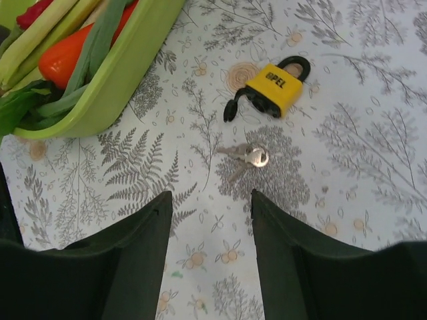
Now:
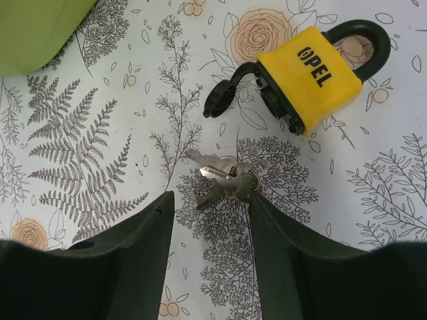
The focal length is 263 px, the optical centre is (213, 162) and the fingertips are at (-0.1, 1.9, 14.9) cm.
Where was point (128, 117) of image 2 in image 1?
[173, 140]
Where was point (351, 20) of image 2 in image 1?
[287, 57]
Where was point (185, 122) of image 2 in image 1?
[210, 133]
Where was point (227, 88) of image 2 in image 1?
[233, 103]
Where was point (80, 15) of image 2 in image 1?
[131, 92]
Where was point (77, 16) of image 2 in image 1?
[129, 93]
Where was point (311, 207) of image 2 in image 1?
[299, 157]
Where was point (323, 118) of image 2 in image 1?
[289, 107]
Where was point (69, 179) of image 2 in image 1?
[139, 192]
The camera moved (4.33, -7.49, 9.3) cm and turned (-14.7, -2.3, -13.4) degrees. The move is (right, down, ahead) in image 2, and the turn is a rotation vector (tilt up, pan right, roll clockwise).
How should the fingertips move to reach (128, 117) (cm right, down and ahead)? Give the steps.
Same point in image 1: (173, 140)
Lens distortion: small
With the camera's turn undone = (173, 140) rotated by (14.7, 2.3, 13.4) degrees = (196, 62)
Shift in x = 196 - 128 = 68 px
Pixels from centre = 196 - 213 = -17 px
Depth = (focal length * move right - pixels from centre * move ahead) / shift = (263 * 4.33 - (-17) * 9.3) / 68 = (1138.79 - (-158.1)) / 68 = 1296.89 / 68 = 19.1 cm
Right of the camera = (x - centre x) * depth / focal length = (128 - 213) * 19.1 / 263 = -6.2 cm
Down from the camera = (y - centre y) * depth / focal length = (117 - 162) * 19.1 / 263 = -3.3 cm
From the fingertips = (right, down, depth) - fingertips = (-6.2, -3.3, 19.1) - (-0.1, 1.9, 14.9) = (-6.1, -5.2, 4.2) cm
Between the fingers? no
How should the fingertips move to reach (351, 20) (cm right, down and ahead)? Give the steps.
Same point in image 1: (287, 57)
Lens distortion: small
With the camera's turn undone = (287, 57) rotated by (14.7, 2.3, 13.4) degrees = (345, -8)
Shift in y = -8 - 20 = -28 px
Pixels from centre = -8 - 162 = -170 px
Depth = (focal length * move down - pixels from centre * move ahead) / shift = (263 * (-7.49) - (-170) * 9.3) / (-28) = (-1969.87 - (-1581)) / (-28) = -388.87 / (-28) = 13.9 cm
Right of the camera ~ 7.4 cm
Down from the camera ~ -7.7 cm
From the fingertips = (right, down, depth) - fingertips = (7.4, -7.7, 13.9) - (-0.1, 1.9, 14.9) = (7.5, -9.6, -1.0) cm
Between the fingers? no
